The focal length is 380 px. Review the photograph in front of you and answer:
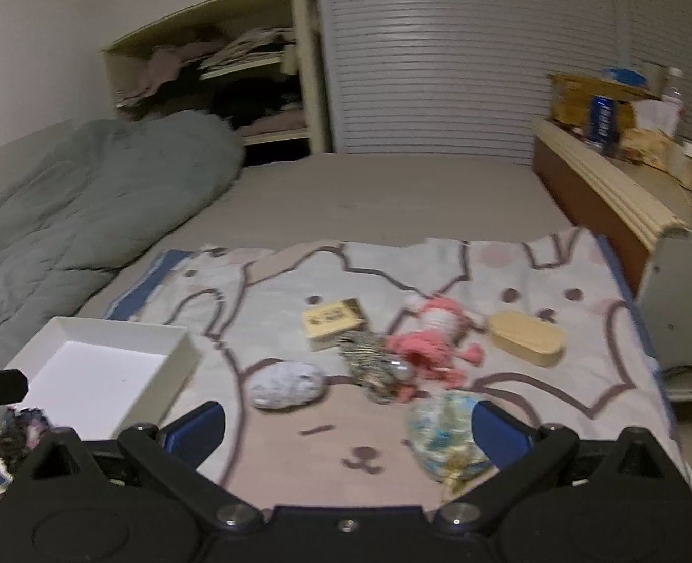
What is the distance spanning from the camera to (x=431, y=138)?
1.081 metres

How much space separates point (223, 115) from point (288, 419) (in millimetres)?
1258

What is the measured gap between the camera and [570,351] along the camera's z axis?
1.185 feet

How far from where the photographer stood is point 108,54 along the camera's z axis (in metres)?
1.074

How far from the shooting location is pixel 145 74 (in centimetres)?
112.0

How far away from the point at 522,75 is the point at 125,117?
4.615ft

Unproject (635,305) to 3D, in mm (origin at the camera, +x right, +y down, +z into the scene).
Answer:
(346, 21, 363)

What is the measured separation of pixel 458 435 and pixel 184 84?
1.315 metres

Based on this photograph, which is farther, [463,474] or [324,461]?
[324,461]

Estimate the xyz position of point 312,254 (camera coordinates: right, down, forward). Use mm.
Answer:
(-55, -44, 621)

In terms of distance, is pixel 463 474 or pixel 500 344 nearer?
pixel 463 474

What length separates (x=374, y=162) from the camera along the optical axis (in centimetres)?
104.9

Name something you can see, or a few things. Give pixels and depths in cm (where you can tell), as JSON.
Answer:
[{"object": "speckled white pouch", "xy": [287, 383], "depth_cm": 36.2}, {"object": "white open box", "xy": [102, 359], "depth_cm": 46.7}, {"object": "pink knitted doll", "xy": [434, 339], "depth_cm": 36.6}, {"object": "striped hair tie", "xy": [368, 363]}, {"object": "tan oval case", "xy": [525, 343], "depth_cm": 37.3}, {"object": "blue-green floral pouch", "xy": [438, 432], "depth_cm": 29.3}]

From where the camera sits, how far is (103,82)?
1.110 meters

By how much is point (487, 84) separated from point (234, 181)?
2.627 feet

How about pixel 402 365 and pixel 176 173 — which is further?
pixel 176 173

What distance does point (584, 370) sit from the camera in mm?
335

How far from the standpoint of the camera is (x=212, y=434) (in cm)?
11.2
